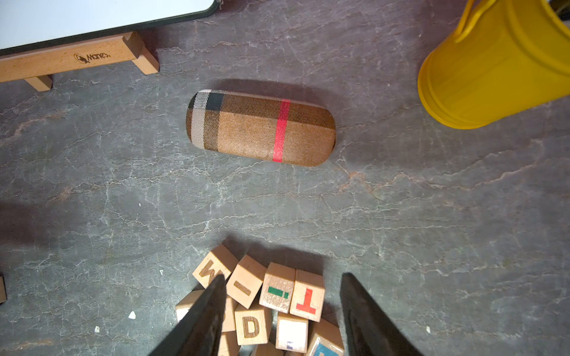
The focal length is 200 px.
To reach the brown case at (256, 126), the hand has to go left.
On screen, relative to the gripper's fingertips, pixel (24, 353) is lower.
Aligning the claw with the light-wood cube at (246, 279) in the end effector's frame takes 0.036 m to the left and 0.087 m down.
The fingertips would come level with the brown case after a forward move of 0.136 m.
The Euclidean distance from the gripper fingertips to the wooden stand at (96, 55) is 0.279 m.
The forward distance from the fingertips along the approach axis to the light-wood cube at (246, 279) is 0.071 m.
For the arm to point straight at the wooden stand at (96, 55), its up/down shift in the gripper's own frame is 0.099 m up.
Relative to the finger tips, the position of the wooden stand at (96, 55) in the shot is higher.
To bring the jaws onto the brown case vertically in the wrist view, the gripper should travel 0.039 m up.
